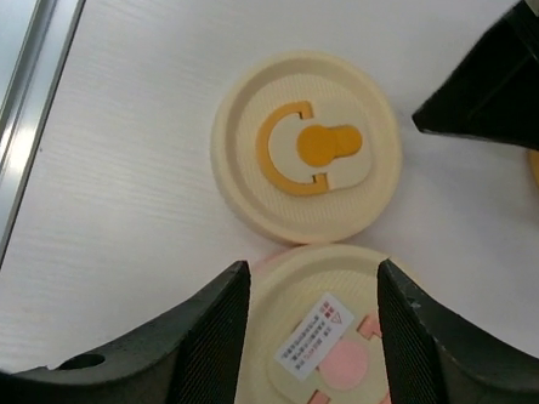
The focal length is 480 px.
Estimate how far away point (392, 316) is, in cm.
12.5
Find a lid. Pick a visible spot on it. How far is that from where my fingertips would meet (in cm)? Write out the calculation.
Where the fingertips would meet: at (309, 274), depth ~ 14.9 cm
Lid: at (306, 154), depth ~ 27.5 cm
Forward = object depth - fingertip depth = 27.5 - 14.9 = 12.6 cm
Right of the fingertips ~ -0.5 cm
Down from the fingertips ~ -5.2 cm
Straight-line distance = sqrt(forward**2 + right**2 + down**2) = sqrt(12.6**2 + (-0.5)**2 + (-5.2)**2) = 13.6 cm
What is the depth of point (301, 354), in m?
0.221
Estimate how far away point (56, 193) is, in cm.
24.8
